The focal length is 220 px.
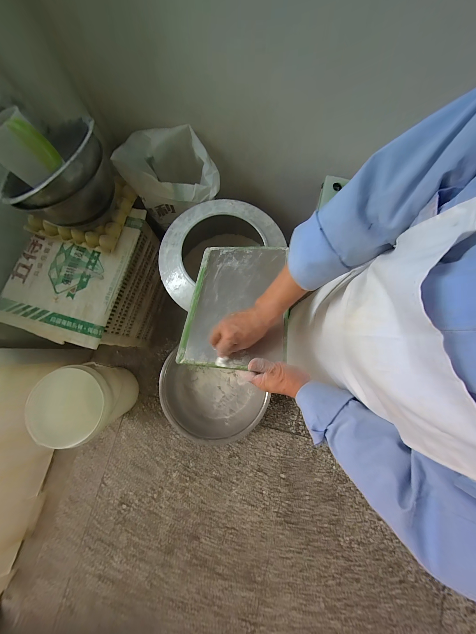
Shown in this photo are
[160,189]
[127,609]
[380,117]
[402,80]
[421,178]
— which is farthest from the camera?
[127,609]

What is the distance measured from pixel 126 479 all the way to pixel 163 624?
680 millimetres

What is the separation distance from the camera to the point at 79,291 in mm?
707

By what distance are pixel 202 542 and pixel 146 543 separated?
282 mm

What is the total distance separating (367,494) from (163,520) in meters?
1.28

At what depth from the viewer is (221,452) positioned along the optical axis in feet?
3.80

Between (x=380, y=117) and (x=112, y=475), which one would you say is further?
(x=112, y=475)

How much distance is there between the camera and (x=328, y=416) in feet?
1.09

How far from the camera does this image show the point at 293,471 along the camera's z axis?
3.771ft

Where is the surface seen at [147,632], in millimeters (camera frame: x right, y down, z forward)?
(-433, 1501, 1025)

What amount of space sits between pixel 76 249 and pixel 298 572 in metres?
1.73

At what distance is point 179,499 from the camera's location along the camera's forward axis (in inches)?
44.11

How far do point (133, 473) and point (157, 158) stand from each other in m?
1.45

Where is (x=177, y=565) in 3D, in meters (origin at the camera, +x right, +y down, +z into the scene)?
(-0.298, 1.233, 1.069)

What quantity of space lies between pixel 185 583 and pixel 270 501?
21.82 inches

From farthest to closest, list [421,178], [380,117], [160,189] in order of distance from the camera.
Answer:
[160,189]
[380,117]
[421,178]

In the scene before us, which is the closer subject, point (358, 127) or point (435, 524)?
point (435, 524)

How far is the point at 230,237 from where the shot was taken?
0.78 metres

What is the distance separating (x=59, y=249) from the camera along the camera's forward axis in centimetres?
71.6

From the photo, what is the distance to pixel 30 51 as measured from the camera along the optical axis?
544mm

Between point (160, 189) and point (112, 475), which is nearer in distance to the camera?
point (160, 189)

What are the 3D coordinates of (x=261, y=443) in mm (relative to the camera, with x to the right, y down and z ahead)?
(128, 693, 1175)

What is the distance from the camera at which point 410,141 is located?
0.22 metres
